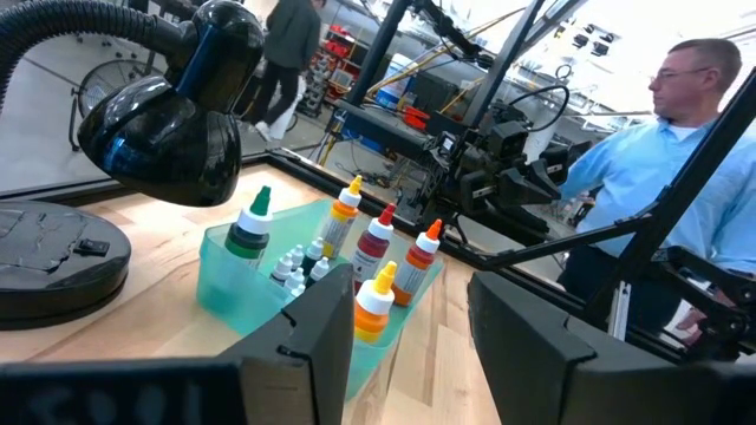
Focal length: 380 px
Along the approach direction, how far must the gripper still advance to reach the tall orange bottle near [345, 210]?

about 375mm

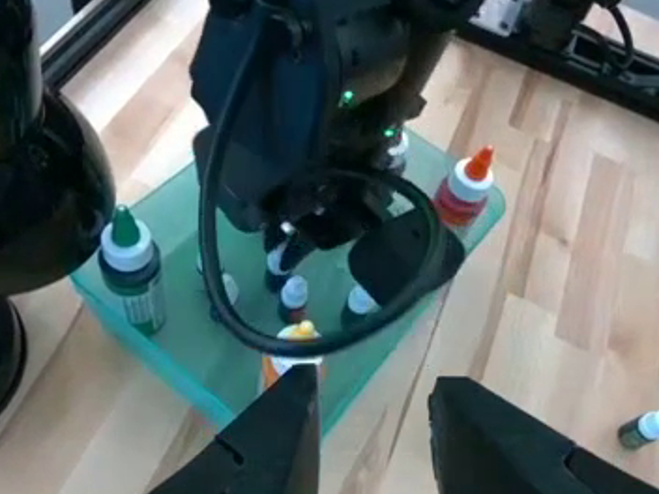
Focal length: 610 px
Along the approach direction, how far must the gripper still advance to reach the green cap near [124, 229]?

about 218mm

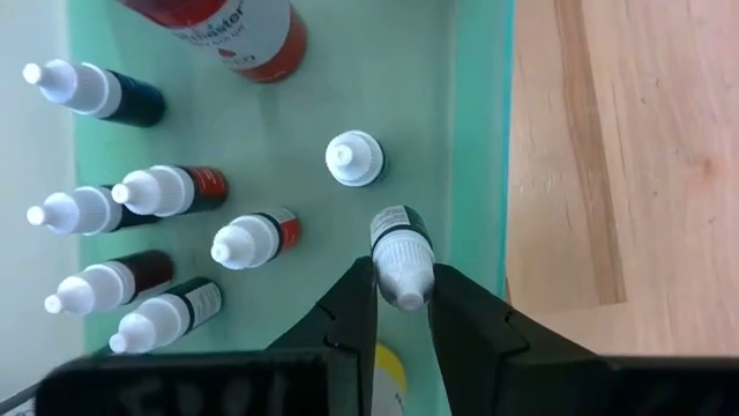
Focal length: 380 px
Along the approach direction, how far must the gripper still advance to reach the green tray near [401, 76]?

about 60mm

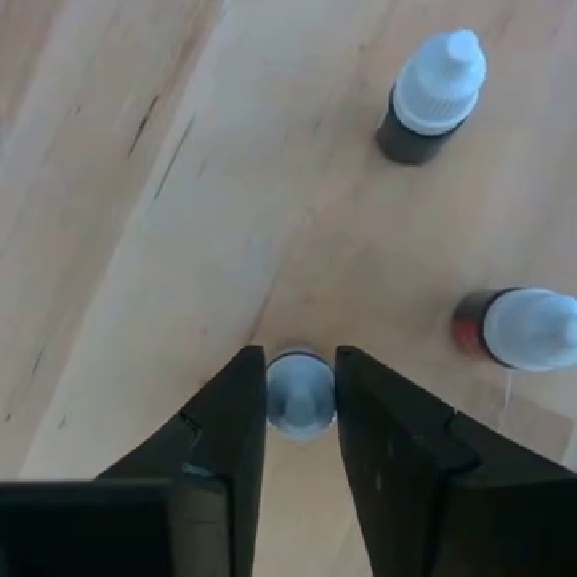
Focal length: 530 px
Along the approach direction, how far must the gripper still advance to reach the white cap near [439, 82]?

about 16mm

